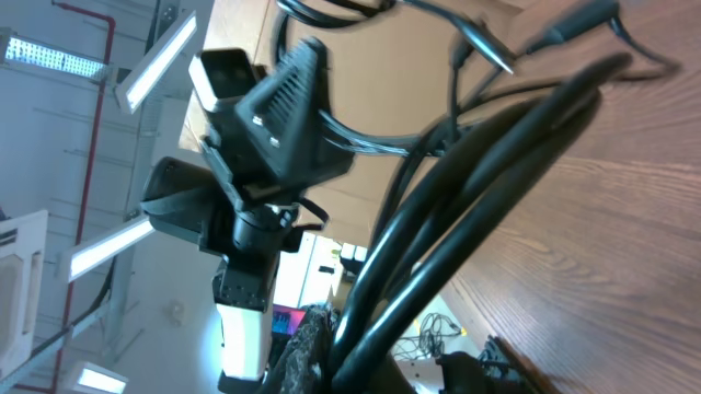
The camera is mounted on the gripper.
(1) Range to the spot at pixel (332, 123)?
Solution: 23.3 centimeters
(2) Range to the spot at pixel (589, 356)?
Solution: 48.4 centimeters
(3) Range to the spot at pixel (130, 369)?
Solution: 382.1 centimeters
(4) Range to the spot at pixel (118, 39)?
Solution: 278.2 centimeters
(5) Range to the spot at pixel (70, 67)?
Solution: 206.9 centimeters
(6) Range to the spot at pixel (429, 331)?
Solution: 297.5 centimeters
